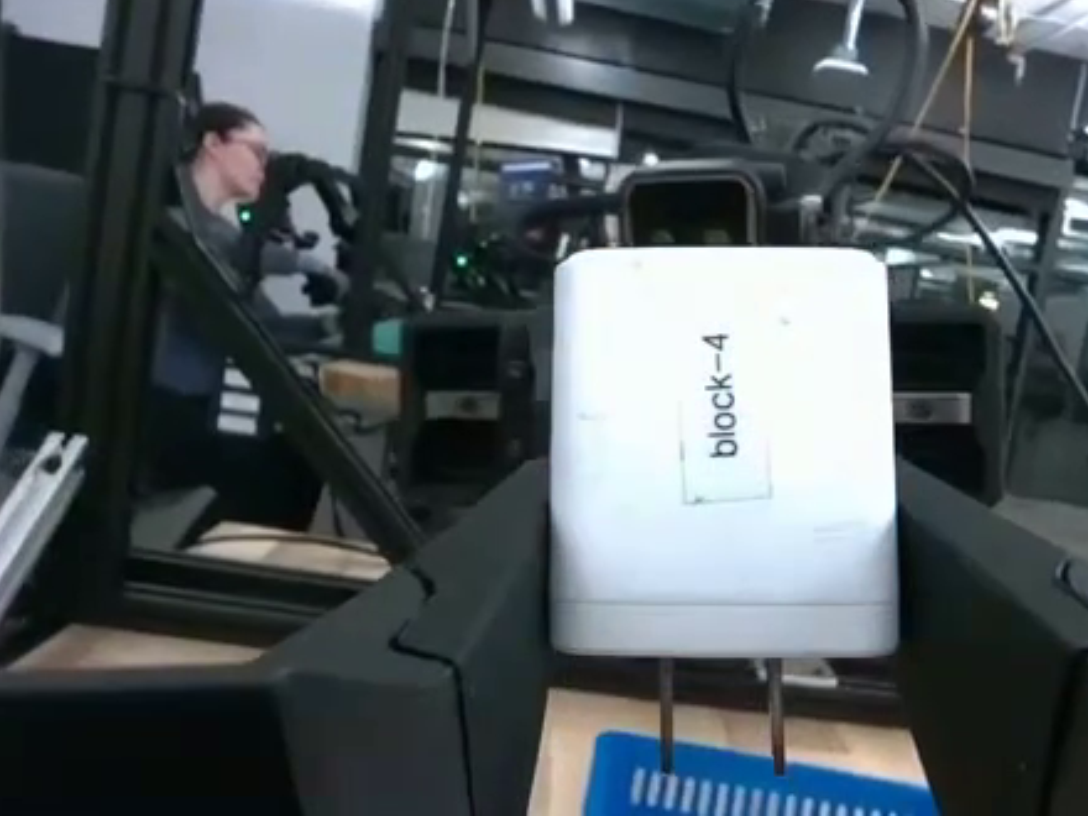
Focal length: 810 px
Question: If the robot grabbed at the view's centre and missed the white charger, which way should the next attempt move, right or left?
Answer: right

Question: Which way should the white charger slide to get farther from the centre of the photo, left or right?
Answer: right

